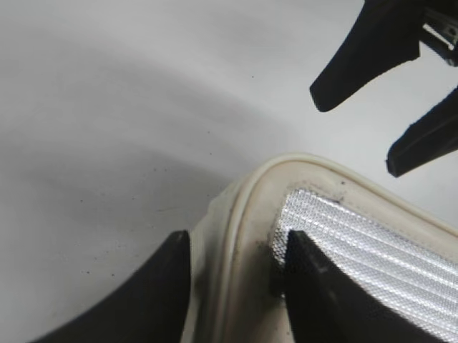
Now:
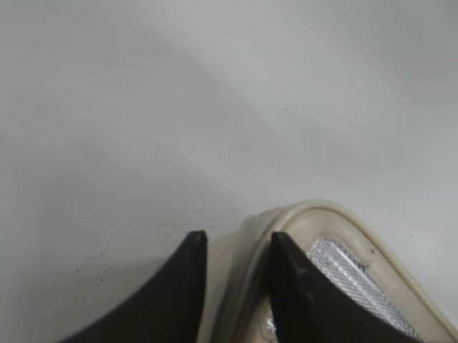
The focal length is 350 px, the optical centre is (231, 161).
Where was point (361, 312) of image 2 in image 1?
on the gripper
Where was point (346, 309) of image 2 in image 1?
on the gripper
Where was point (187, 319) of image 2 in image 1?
on the gripper
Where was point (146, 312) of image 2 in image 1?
on the gripper
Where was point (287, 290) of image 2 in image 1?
on the gripper
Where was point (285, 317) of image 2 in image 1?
on the gripper
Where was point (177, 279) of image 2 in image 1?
on the gripper
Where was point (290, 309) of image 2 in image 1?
on the gripper
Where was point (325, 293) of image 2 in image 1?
on the gripper
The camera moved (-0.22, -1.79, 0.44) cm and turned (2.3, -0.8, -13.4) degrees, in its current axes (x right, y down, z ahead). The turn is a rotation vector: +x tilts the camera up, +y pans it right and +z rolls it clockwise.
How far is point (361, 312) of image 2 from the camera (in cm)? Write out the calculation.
Match in image 1: it moves with the camera, so can't triangulate
Depth by eye ≈ 7.3 cm
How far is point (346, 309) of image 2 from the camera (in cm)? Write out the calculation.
Match in image 1: it moves with the camera, so can't triangulate
Depth by eye ≈ 7.3 cm
